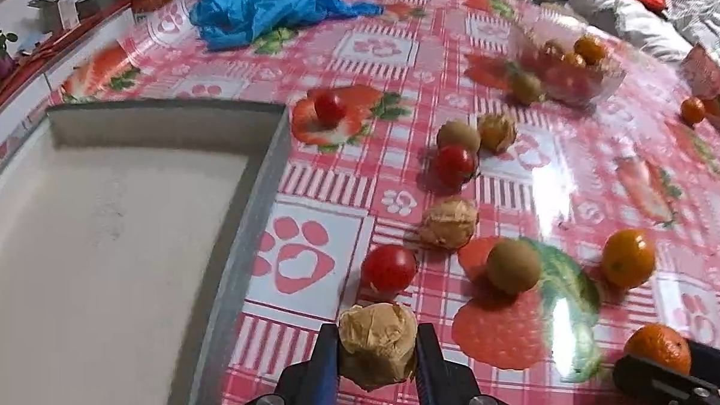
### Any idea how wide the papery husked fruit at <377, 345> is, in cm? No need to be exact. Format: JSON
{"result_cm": 2}

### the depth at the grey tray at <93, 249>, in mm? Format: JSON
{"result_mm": 165}

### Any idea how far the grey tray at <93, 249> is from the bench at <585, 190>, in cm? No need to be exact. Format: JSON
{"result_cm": 32}

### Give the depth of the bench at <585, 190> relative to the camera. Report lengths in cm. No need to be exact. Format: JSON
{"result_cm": 23}

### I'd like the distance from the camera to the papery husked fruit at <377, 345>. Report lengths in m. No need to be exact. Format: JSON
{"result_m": 0.11}

